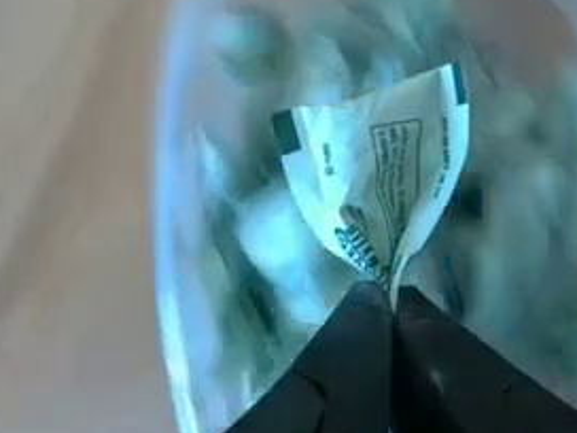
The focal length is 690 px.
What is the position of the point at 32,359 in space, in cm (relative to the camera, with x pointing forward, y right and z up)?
(19.5, -7.0, -4.0)

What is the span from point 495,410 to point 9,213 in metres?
0.16

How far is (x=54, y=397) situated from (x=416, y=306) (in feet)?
0.43

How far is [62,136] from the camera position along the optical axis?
0.640ft

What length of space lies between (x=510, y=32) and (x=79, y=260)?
0.14 metres

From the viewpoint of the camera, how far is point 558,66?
188 mm

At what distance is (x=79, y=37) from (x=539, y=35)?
5.09 inches

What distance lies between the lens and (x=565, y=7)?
0.19 metres

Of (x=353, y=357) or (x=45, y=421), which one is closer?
(x=353, y=357)

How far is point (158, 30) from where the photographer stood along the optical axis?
0.19 meters

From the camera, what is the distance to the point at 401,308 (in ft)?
0.32

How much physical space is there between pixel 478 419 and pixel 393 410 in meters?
0.03

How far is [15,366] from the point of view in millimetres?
195

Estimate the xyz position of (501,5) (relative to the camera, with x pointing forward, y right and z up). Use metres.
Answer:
(0.189, 0.060, 0.059)

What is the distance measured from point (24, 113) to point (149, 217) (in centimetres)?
4.6

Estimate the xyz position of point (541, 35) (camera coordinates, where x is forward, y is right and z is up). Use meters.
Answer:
(0.188, 0.072, 0.051)

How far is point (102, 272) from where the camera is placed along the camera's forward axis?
194mm

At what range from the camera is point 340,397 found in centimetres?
7.0

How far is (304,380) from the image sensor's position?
74 millimetres
